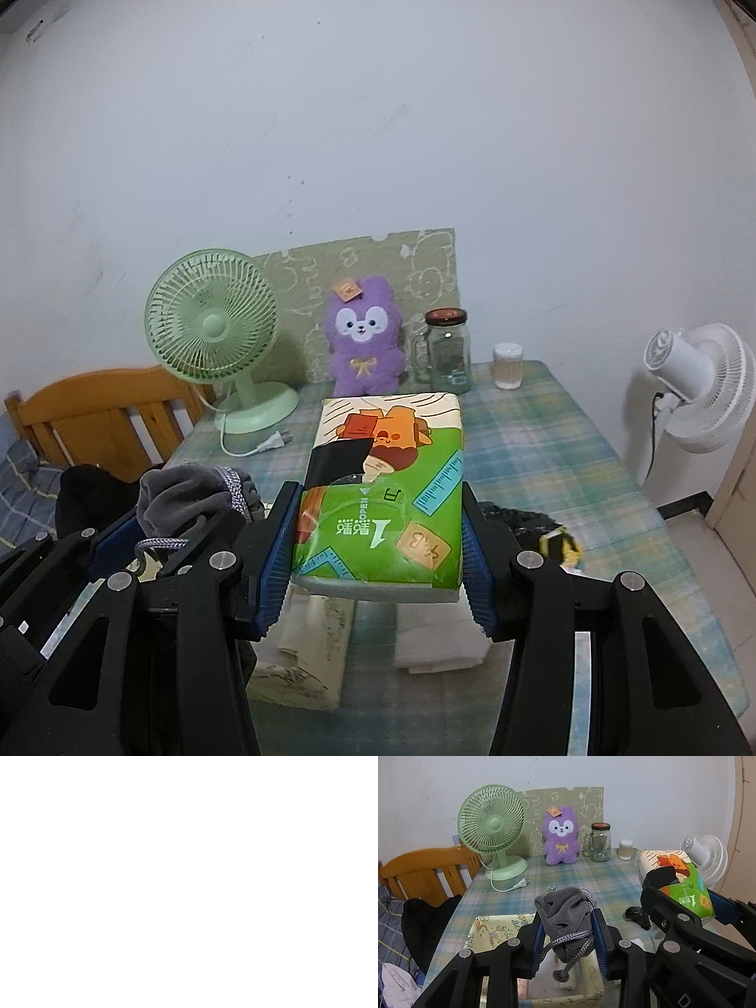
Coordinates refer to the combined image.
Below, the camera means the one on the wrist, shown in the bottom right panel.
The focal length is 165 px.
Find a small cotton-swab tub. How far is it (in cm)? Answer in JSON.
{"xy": [626, 849], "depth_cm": 61.8}
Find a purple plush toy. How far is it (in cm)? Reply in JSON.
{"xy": [562, 836], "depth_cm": 58.8}
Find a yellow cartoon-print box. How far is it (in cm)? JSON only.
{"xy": [501, 928], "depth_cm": 26.7}
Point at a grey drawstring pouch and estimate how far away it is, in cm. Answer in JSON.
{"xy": [563, 920], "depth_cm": 9.9}
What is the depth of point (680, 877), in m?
0.105
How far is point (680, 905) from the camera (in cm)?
7.7
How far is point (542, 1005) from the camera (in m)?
0.135
